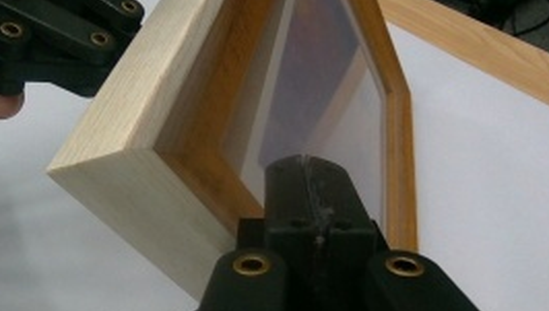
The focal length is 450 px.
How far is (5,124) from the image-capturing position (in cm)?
36.6

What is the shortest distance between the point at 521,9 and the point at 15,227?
183.2cm

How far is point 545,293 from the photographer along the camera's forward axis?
0.820 ft

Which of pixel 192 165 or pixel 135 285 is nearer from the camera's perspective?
pixel 192 165

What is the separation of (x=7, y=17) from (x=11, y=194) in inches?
9.40

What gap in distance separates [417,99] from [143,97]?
0.322 metres

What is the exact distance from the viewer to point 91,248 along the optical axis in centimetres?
28.0

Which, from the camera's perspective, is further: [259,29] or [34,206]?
[34,206]

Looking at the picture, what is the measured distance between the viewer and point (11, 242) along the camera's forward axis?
28.5 centimetres

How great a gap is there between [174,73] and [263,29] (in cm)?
6.0

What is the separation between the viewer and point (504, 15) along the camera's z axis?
5.130ft

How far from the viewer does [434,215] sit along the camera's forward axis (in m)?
0.289

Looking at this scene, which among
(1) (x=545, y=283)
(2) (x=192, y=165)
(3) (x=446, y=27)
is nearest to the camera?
(2) (x=192, y=165)

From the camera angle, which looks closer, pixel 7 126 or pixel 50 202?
pixel 50 202

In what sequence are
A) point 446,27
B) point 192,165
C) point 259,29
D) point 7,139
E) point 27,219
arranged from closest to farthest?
point 192,165 < point 259,29 < point 27,219 < point 7,139 < point 446,27

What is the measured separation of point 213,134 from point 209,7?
3.0cm

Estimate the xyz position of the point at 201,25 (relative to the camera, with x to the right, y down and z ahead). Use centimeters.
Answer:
(-1.6, -2.8, 9.7)

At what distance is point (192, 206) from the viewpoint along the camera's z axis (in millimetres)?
82

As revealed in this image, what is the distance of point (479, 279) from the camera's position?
25.7cm

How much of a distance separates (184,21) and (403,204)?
0.695ft

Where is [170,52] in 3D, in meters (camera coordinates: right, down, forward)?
(-0.021, -0.021, 0.090)

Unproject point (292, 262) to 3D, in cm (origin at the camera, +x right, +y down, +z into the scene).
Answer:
(0.3, 1.9, 7.8)

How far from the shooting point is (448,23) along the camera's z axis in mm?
483
